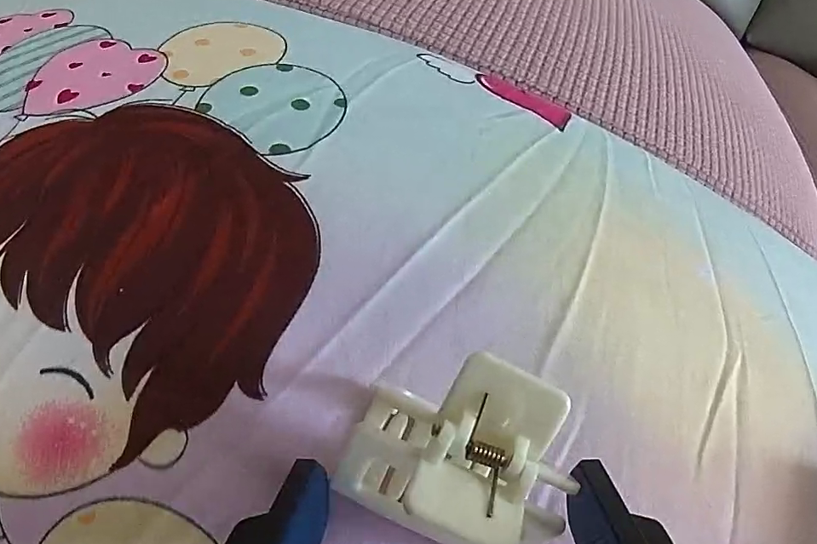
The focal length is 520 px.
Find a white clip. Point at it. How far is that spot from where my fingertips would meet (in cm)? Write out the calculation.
Where the fingertips would meet: pixel (442, 475), depth ≈ 13.1 cm
White clip: pixel (452, 472), depth ≈ 9.4 cm
Ahead = object depth − fingertip depth = 9.4 − 13.1 = -3.7 cm
Right of the fingertips ≈ 0.2 cm
Down from the fingertips ≈ -1.0 cm
Total distance = √(ahead² + right² + down²) = √((-3.7)² + 0.2² + (-1.0)²) = 3.8 cm
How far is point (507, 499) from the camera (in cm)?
9.4
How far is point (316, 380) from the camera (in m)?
0.136
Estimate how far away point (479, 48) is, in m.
0.264
